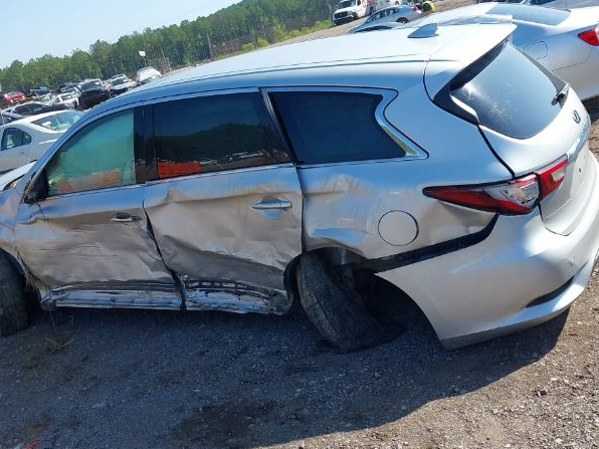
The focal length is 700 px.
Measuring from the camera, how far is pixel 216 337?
5.05m

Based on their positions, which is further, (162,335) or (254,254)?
(162,335)

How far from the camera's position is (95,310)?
6.04m

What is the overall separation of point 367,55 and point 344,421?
215 centimetres

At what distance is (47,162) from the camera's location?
5247 millimetres

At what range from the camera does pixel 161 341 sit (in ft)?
17.1

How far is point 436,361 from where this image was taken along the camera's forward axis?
13.6 ft

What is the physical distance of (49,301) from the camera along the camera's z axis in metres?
5.56

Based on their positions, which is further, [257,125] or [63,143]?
[63,143]

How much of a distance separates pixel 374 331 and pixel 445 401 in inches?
30.2

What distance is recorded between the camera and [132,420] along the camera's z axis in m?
4.22

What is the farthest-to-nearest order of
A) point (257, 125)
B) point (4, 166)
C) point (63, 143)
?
point (4, 166) → point (63, 143) → point (257, 125)

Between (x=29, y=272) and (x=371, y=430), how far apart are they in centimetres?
327

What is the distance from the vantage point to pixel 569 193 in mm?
3942

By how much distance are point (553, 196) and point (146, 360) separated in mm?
2909

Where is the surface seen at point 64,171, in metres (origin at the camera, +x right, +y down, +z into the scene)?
(-1.77, -0.40, 5.20)

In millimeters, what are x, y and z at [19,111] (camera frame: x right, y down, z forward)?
(-14179, -5697, 34731)

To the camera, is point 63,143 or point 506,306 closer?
point 506,306

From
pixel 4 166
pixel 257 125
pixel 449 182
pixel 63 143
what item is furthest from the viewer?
pixel 4 166

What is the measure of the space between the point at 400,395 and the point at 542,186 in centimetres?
133

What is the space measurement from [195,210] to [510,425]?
2.27 m

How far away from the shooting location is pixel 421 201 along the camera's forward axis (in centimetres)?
373

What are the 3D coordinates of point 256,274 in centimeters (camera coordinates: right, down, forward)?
(-27, 32, 451)
